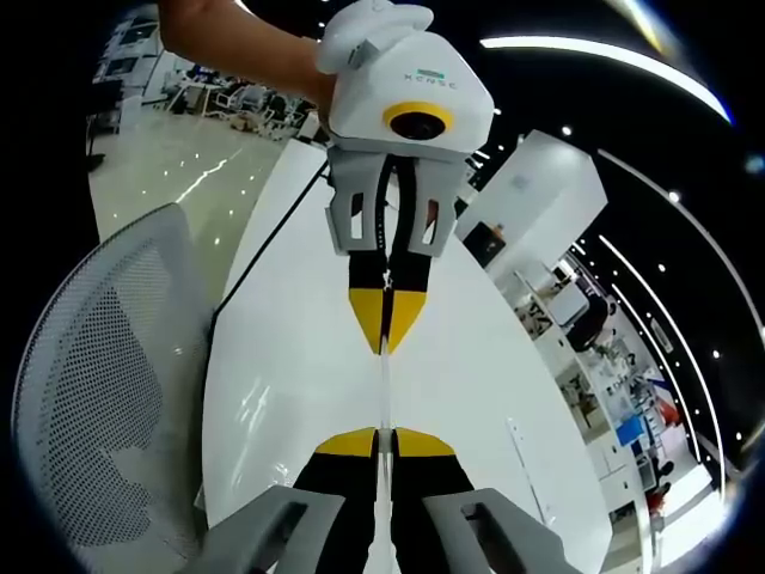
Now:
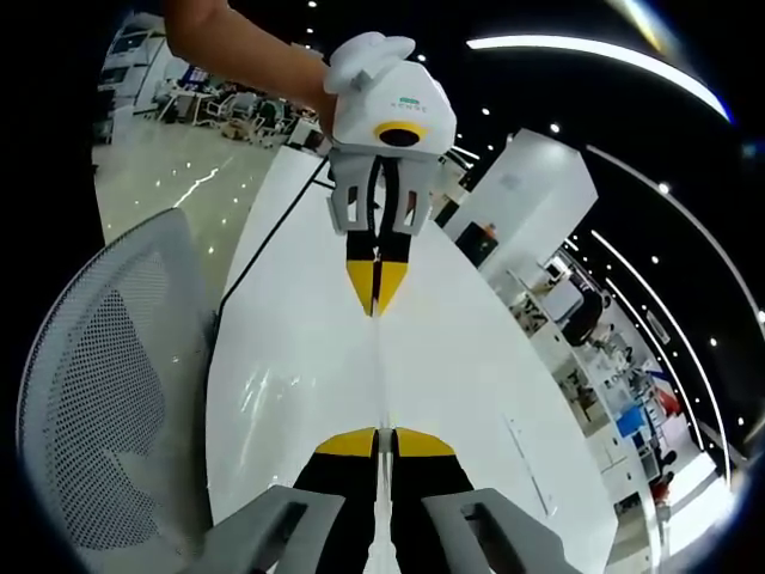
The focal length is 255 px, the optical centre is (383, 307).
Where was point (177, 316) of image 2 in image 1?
[175, 315]
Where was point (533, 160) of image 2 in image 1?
[544, 162]
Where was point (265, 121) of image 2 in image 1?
[275, 114]
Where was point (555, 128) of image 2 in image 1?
[567, 131]
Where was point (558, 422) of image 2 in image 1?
[560, 430]
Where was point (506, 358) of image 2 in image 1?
[510, 363]
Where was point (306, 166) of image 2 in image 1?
[314, 160]
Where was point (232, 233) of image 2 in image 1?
[238, 226]
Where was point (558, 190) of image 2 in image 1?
[568, 193]
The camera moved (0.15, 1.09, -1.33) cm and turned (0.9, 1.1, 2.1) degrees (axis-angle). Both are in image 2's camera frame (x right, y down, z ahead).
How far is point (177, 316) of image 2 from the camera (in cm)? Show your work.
Match in image 1: (175, 315)
Lens distortion: too large to triangulate
Estimated depth ≈ 22.7 cm
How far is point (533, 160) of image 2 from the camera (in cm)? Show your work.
Match in image 1: (544, 162)
Lens distortion: too large to triangulate
Estimated depth ≈ 222.5 cm
